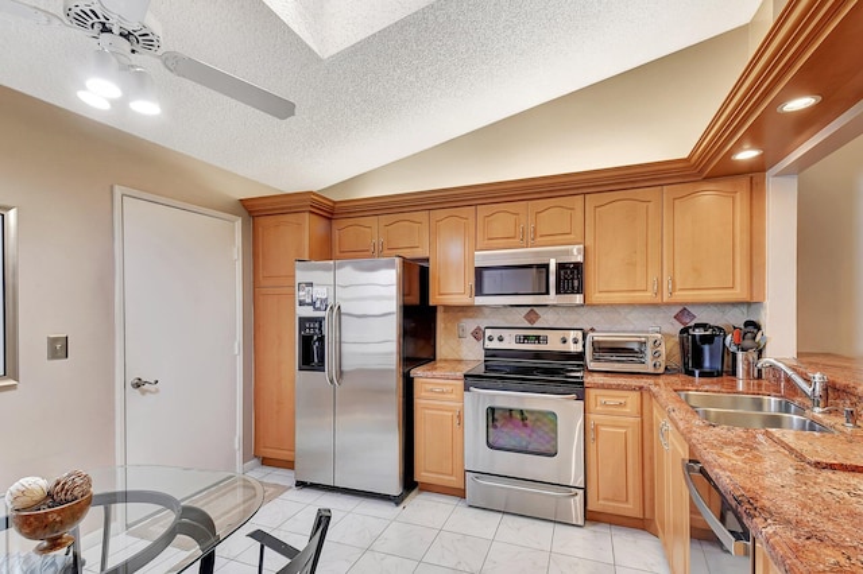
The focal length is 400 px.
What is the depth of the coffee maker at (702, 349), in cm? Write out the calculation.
Edge pixels: (702, 322), (702, 377)
True span ≈ 34.2 cm
Apparent span = 377 − 322 = 55 px
Depth = focal length × true span / apparent span = 400 × 34.2 / 55 = 248.7 cm
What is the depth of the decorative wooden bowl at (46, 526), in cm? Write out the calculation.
Edge pixels: (10, 521), (92, 501)
True span ≈ 23.7 cm
Apparent span = √((92 − 10)² + (521 − 501)²) = 84 px
Depth = focal length × true span / apparent span = 400 × 23.7 / 84 = 112.9 cm
